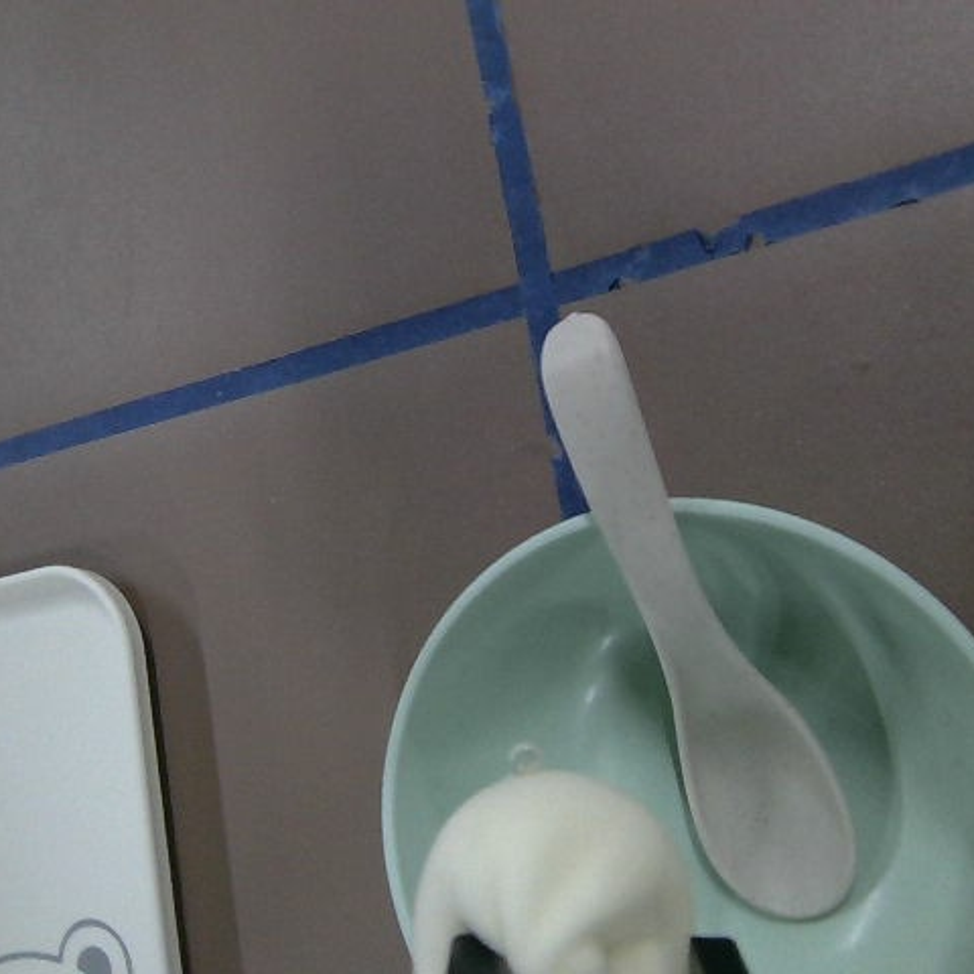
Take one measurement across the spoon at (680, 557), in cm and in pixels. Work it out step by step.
Real size ≈ 15.4 cm
Endpoints: (598, 318), (805, 918)
Size in pixels = √((805 - 598)² + (918 - 318)²) = 635 px
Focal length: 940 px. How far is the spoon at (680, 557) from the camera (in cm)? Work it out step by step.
Depth = focal length · real size / size in pixels = 940 · 15.4 / 635 = 22.8 cm
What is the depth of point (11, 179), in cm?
34.6
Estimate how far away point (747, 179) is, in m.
0.25
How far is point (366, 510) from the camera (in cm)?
28.2
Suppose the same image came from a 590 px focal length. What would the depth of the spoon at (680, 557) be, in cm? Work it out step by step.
Depth = focal length · real size / size in pixels = 590 · 15.4 / 635 = 14.3 cm
